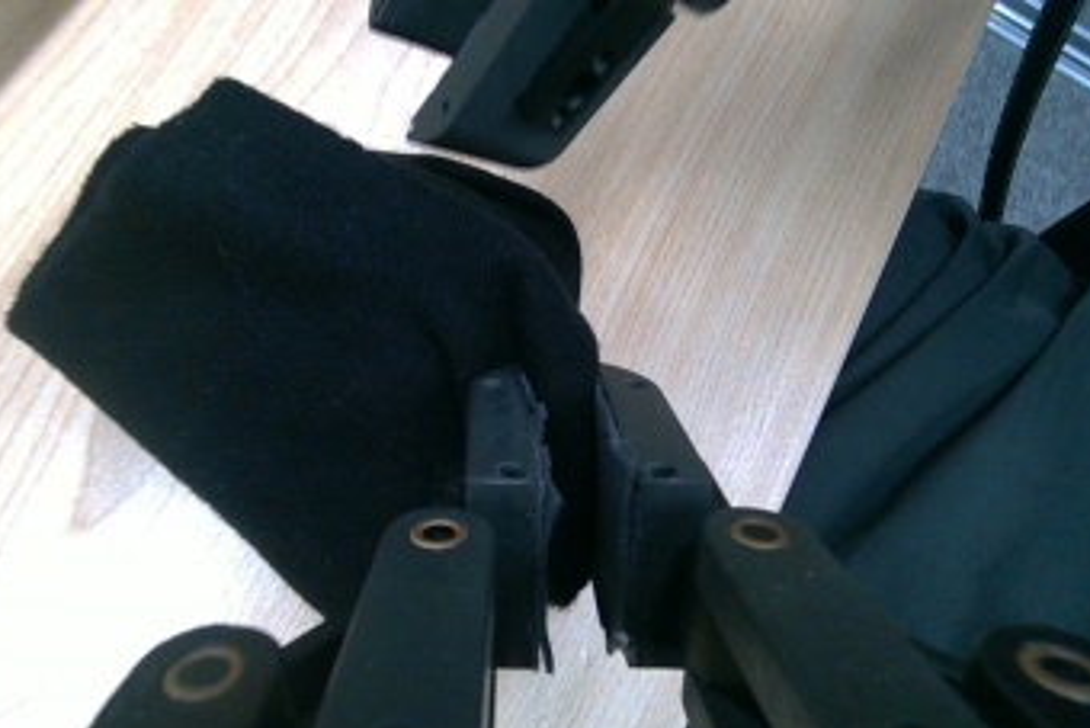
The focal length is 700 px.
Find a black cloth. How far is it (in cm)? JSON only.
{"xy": [286, 280], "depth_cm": 8.5}
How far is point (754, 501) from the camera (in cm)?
15.7
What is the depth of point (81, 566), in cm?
13.6
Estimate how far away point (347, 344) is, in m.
0.09
